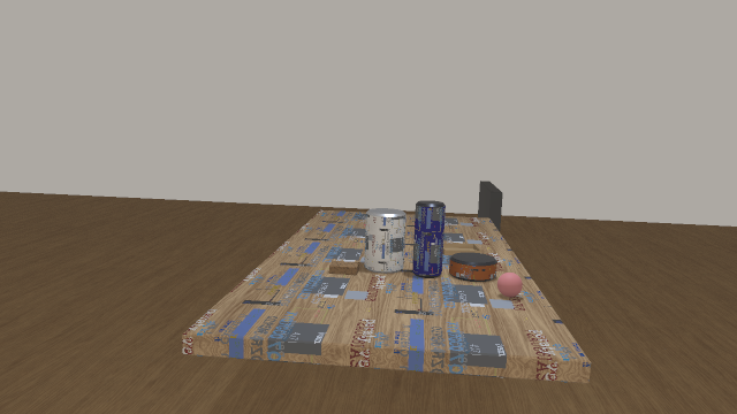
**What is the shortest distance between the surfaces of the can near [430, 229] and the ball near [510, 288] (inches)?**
5

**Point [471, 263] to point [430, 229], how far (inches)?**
4

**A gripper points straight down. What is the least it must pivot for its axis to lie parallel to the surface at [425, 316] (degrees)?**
90

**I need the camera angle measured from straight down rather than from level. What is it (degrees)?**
81

